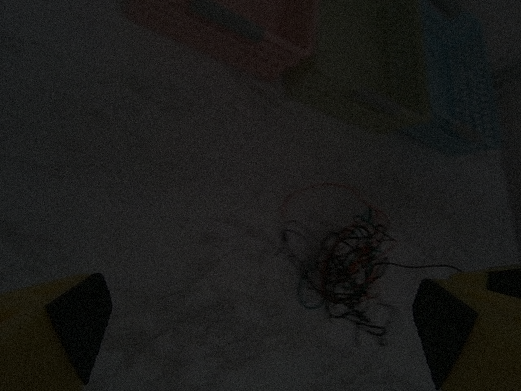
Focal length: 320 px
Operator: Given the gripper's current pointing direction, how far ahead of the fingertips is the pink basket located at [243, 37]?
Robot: 31.6cm.
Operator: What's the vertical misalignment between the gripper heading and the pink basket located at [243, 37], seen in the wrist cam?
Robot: Up: 5.4cm.
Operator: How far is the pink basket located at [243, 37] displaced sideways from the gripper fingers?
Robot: Left: 2.4cm.
